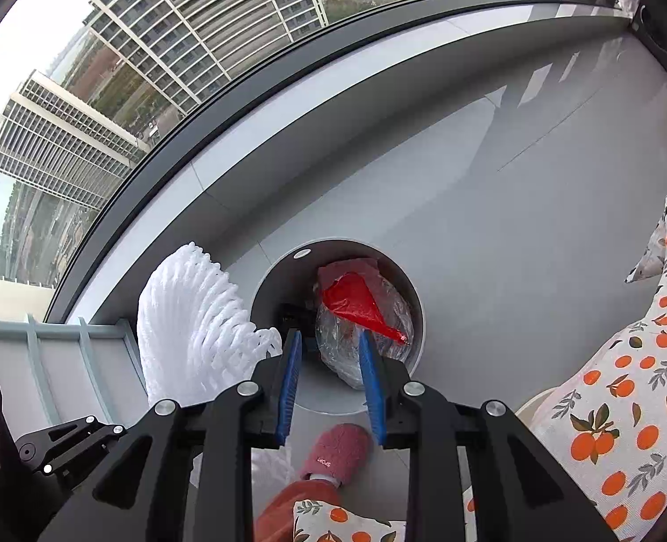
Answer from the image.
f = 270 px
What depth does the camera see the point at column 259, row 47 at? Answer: ~520 mm.
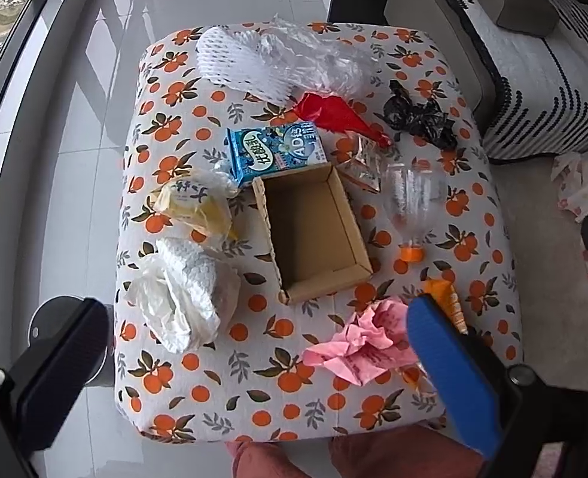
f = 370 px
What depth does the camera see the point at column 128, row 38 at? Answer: ~1334 mm.
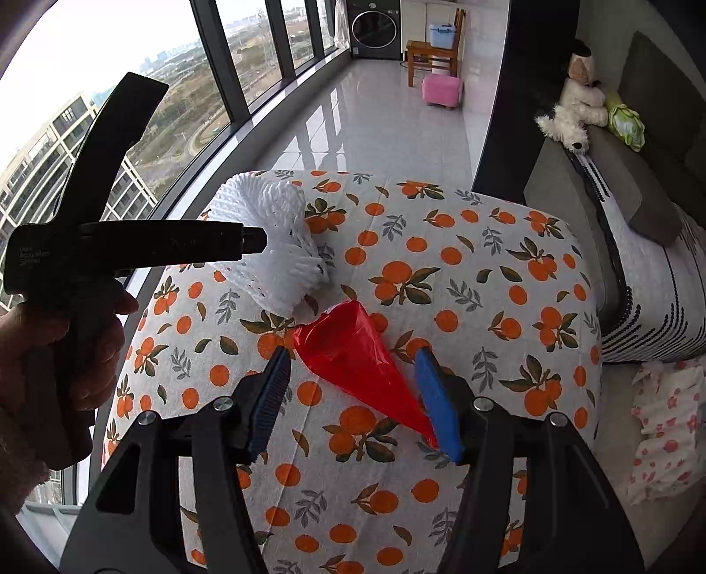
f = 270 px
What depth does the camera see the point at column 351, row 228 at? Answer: ~277 mm.
